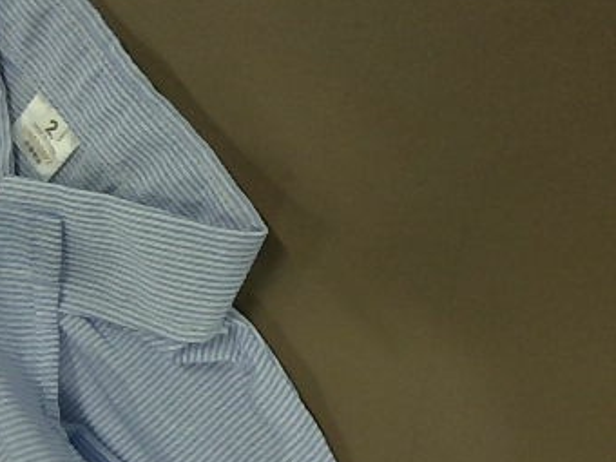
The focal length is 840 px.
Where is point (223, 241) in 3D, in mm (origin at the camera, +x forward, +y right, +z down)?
(279, -28, 4)

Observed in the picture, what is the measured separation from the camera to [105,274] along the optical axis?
299mm

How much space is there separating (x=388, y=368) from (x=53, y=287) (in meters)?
0.125

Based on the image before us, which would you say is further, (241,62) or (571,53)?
(241,62)

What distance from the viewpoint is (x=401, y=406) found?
0.285m

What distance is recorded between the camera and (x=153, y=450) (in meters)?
0.313

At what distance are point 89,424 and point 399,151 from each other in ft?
0.517

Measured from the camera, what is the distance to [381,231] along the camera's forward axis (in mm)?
277

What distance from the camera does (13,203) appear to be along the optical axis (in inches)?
11.86

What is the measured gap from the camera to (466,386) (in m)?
0.277

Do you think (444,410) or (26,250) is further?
(26,250)

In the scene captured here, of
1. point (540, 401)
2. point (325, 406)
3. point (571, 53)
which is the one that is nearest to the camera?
point (571, 53)

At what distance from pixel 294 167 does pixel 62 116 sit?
8.7cm

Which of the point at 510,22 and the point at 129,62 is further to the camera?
the point at 129,62

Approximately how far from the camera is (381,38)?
266 mm

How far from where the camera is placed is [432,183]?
27.0cm

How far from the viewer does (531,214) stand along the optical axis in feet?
0.861

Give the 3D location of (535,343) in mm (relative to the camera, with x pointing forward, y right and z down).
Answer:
(269, 71, 35)

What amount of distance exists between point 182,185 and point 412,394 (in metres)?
0.106

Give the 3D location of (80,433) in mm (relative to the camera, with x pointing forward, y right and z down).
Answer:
(318, -87, 77)

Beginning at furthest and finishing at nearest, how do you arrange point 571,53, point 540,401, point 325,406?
point 325,406
point 540,401
point 571,53

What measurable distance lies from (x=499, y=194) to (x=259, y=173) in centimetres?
7.9

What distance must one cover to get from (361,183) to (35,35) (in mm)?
123
